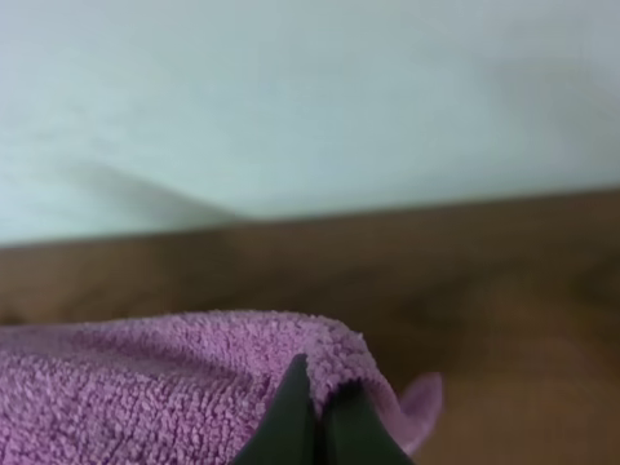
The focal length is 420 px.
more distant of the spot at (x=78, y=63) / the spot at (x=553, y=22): the spot at (x=78, y=63)
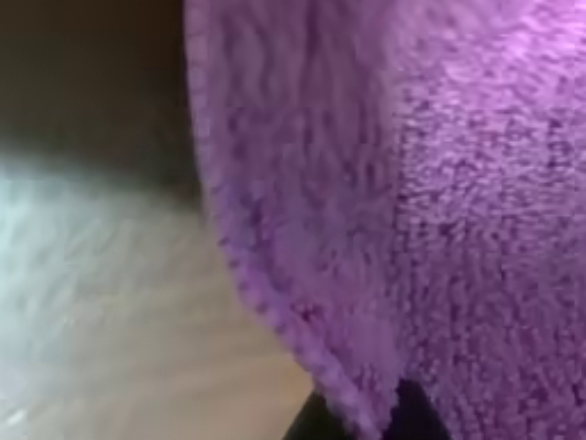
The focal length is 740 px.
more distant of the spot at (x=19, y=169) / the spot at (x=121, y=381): the spot at (x=121, y=381)
